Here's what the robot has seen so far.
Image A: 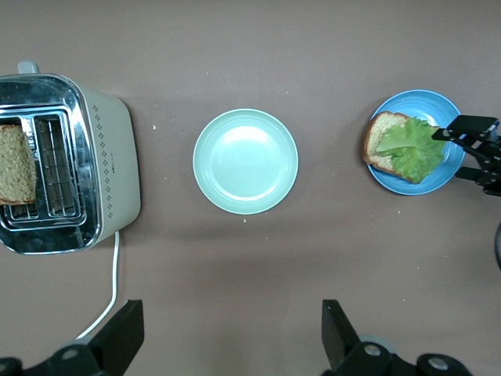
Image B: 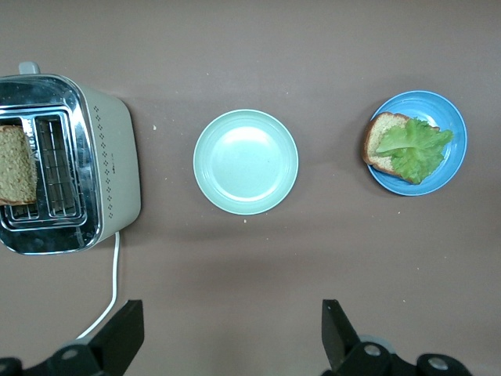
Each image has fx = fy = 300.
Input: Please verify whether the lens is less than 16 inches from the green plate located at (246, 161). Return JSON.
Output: {"value": false}
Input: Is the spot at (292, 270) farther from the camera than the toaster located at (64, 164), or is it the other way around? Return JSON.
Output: {"value": "spot at (292, 270)"}
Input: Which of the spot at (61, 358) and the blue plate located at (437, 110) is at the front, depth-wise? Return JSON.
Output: {"value": "spot at (61, 358)"}
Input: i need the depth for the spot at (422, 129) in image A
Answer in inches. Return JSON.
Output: {"value_in": 21.2}
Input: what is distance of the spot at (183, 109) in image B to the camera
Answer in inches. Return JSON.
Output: {"value_in": 22.8}
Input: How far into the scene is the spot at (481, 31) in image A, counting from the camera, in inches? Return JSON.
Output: {"value_in": 22.2}
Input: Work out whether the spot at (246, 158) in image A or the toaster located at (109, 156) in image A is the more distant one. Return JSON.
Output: {"value": "spot at (246, 158) in image A"}
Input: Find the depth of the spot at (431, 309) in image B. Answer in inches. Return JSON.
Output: {"value_in": 25.2}
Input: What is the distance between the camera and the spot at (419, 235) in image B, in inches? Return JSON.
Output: {"value_in": 24.3}
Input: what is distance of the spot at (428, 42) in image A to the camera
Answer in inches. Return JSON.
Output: {"value_in": 22.3}
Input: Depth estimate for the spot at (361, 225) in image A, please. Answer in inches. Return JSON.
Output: {"value_in": 24.2}
